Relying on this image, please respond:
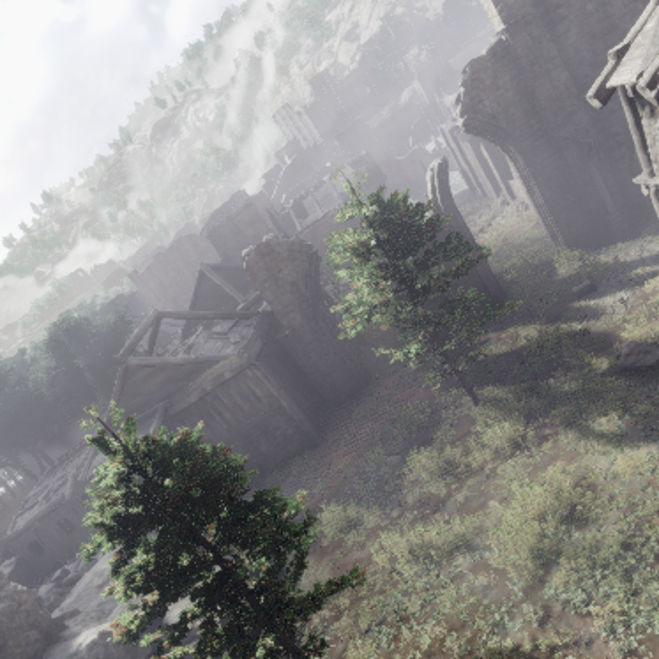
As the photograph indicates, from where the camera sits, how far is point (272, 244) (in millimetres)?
25847

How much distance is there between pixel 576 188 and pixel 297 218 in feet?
116

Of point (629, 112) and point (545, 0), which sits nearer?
point (629, 112)

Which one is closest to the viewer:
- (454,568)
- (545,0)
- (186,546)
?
(186,546)

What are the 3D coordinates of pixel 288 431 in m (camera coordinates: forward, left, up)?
(24.85, 1.88, -4.68)

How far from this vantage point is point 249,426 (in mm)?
24918

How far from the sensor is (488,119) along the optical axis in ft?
85.4

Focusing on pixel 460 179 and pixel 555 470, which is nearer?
pixel 555 470

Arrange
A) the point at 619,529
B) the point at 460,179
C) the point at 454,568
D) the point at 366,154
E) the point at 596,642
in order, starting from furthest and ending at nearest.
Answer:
the point at 460,179, the point at 366,154, the point at 454,568, the point at 619,529, the point at 596,642

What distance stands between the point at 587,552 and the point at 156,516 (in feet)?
29.8

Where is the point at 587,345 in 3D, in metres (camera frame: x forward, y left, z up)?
(19.80, -8.62, -0.68)

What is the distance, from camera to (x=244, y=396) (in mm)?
24476

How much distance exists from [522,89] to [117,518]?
23.9 meters

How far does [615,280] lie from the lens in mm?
23192

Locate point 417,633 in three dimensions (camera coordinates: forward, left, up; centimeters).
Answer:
(1225, -201, -697)

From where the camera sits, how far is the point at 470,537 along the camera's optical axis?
14239mm

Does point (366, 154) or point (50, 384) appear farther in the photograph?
point (366, 154)

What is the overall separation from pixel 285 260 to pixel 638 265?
14.2 meters

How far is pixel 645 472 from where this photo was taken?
522 inches

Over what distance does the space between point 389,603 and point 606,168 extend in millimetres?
21614

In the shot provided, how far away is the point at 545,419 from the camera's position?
1727 cm

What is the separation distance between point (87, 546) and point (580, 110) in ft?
83.9

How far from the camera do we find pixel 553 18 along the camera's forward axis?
83.1ft
